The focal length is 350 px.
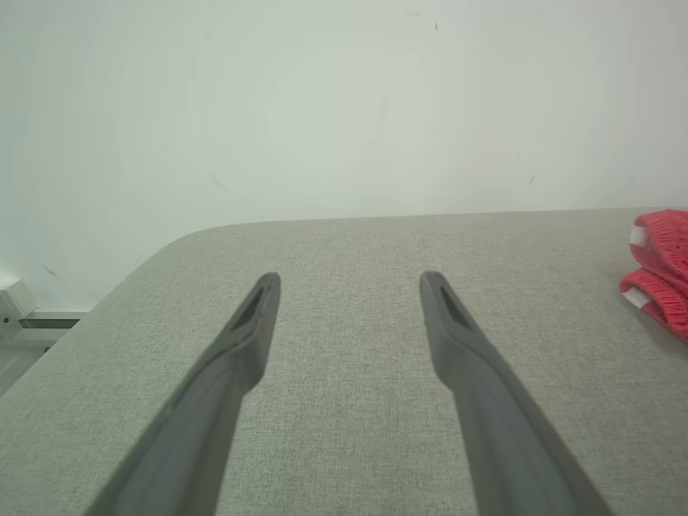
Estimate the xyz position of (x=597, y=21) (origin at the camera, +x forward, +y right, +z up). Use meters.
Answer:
(0.528, 0.389, 0.364)

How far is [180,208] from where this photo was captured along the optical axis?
28.43 inches

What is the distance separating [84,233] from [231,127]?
43.5 cm

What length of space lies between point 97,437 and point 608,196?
2.683 feet

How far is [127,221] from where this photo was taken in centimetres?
74.5

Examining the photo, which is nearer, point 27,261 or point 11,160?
point 11,160

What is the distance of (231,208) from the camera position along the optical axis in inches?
28.03

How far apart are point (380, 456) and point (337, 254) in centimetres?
23.3

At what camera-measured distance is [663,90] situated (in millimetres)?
560

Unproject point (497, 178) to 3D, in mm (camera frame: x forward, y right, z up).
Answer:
(646, 282, 147)

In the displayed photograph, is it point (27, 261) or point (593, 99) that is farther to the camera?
point (27, 261)

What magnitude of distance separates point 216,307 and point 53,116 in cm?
63.7

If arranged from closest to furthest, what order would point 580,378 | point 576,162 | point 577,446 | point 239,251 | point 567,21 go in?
point 577,446 → point 580,378 → point 239,251 → point 567,21 → point 576,162

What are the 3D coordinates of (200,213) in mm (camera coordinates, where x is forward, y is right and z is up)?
(722, -297, 92)

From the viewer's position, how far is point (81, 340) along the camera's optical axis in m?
0.328

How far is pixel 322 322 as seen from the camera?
0.297 metres

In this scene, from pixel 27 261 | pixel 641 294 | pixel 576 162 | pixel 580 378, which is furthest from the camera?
pixel 27 261

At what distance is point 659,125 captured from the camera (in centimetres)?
58.3

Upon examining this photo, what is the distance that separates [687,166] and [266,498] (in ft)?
2.759

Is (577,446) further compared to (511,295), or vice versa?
(511,295)

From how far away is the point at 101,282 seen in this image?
0.823m

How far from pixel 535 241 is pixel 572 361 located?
180 mm

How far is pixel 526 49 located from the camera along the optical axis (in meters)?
0.555
